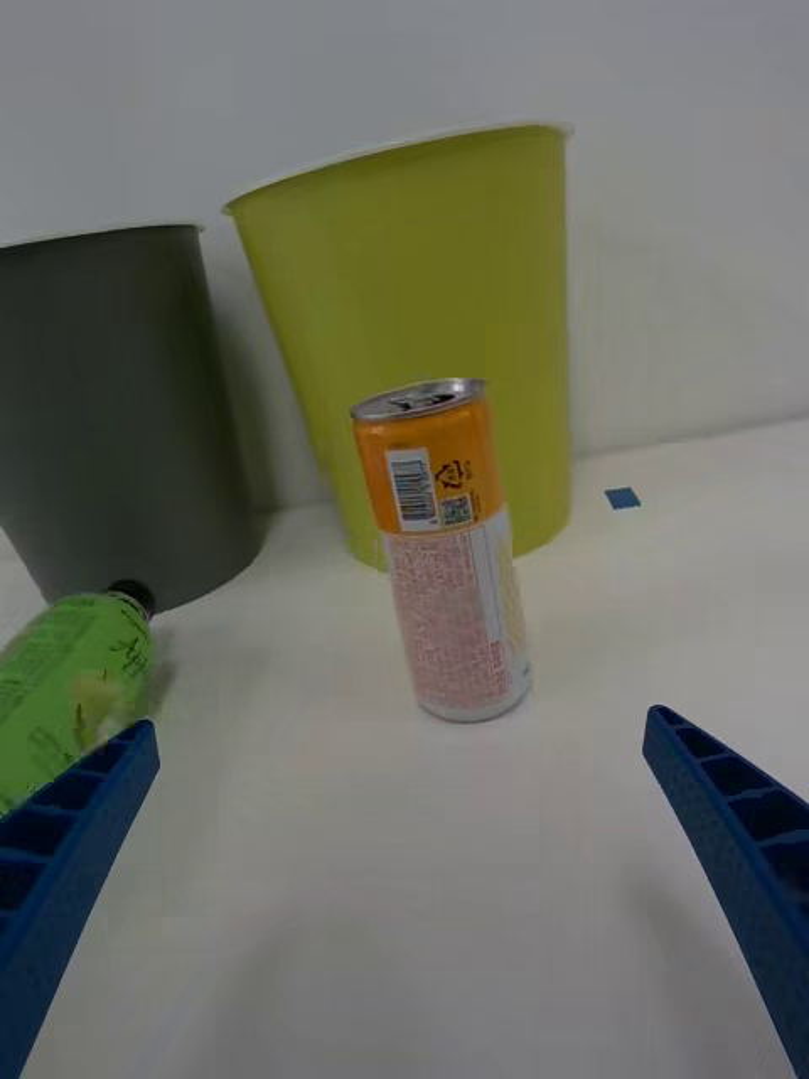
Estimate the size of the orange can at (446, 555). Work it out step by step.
Physical size ≈ 14.0 cm
Edge pixels: (415, 384), (477, 721)
Size in pixels = sqrt((477 - 415)^2 + (721 - 384)^2) = 343 px
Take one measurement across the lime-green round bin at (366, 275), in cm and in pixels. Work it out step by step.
Physical size ≈ 16.4 cm
Edge pixels: (286, 356), (565, 336)
Size in pixels = sqrt((565 - 286)^2 + (356 - 336)^2) = 280 px
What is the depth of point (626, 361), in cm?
52.3
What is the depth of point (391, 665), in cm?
33.0
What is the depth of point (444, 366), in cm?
34.9
